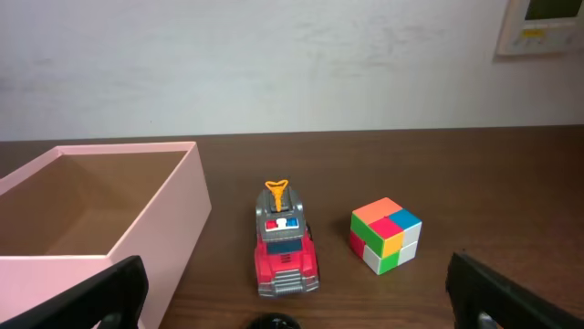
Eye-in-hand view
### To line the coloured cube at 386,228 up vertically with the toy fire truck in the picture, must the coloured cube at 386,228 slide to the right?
No.

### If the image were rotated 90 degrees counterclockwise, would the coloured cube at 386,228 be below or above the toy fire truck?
Above.

